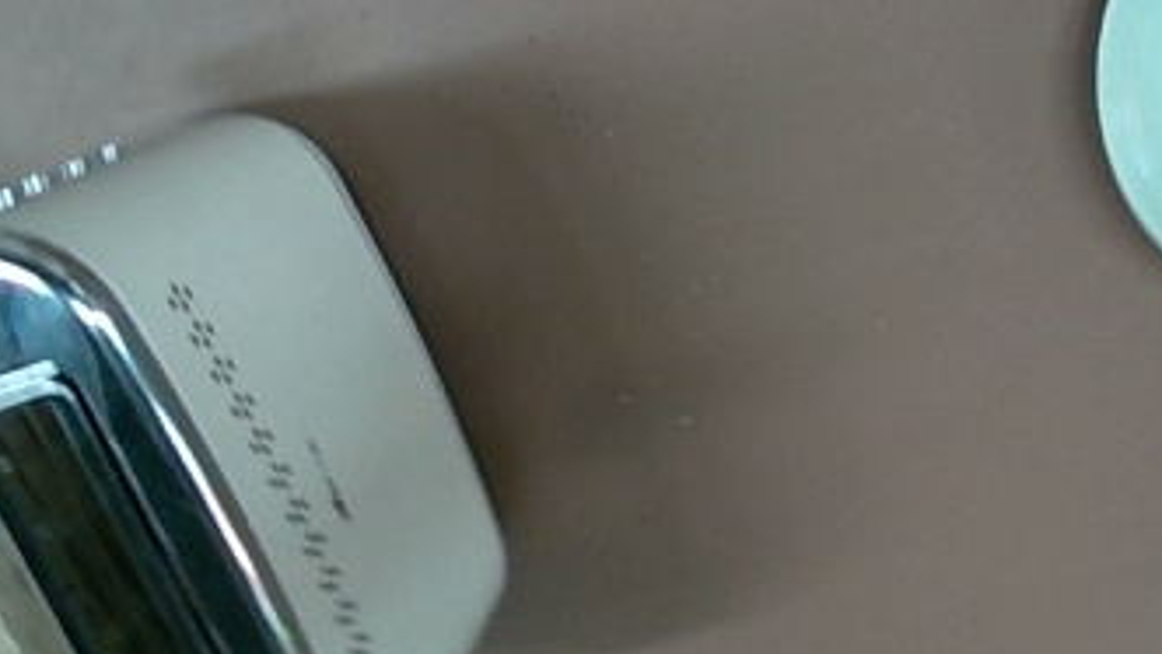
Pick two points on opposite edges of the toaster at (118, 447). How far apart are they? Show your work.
Real span ≈ 20.5 cm
Opposite edges: (17, 651), (280, 126)
Span in the image = √((280 - 17)² + (651 - 126)²) = 587 px
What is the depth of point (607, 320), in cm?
57.3
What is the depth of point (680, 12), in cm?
53.3
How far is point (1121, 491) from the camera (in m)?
0.57
